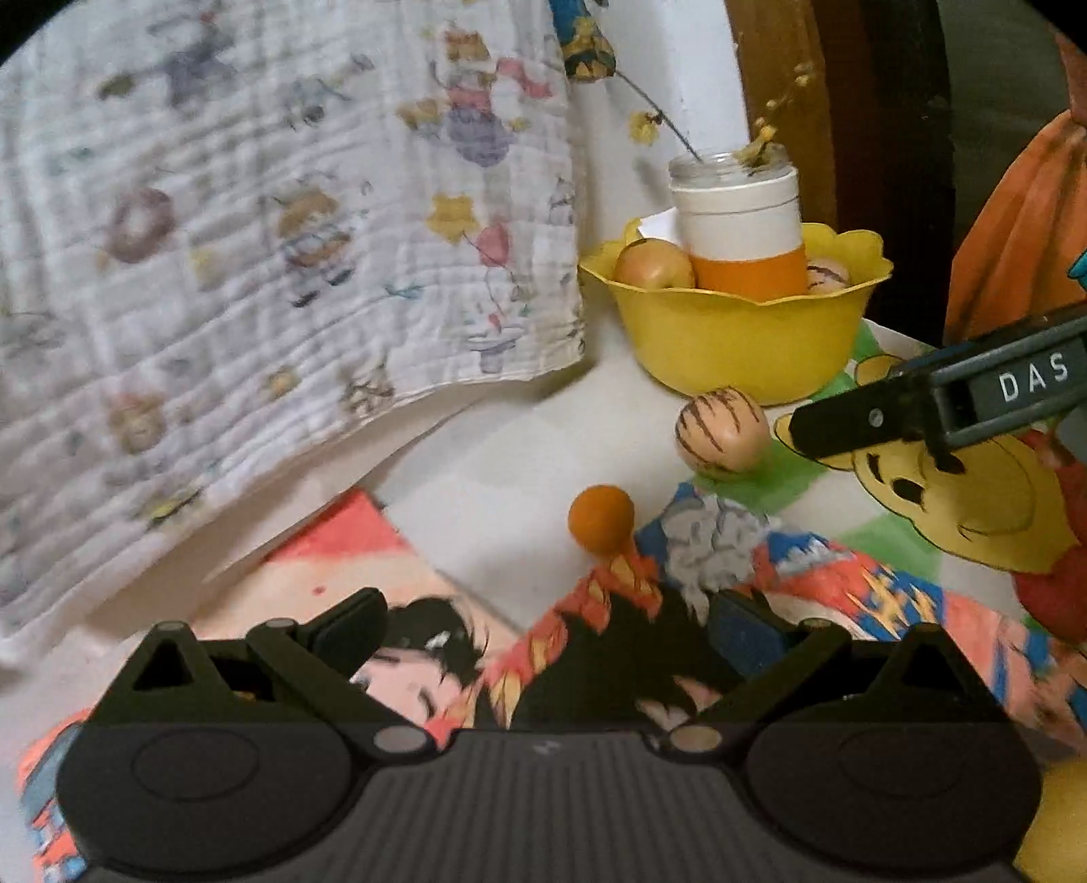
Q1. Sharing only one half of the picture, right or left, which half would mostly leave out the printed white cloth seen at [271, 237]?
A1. right

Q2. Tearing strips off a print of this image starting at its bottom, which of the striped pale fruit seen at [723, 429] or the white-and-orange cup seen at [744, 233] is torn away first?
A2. the striped pale fruit

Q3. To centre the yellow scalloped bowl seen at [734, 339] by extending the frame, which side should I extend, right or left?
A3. right

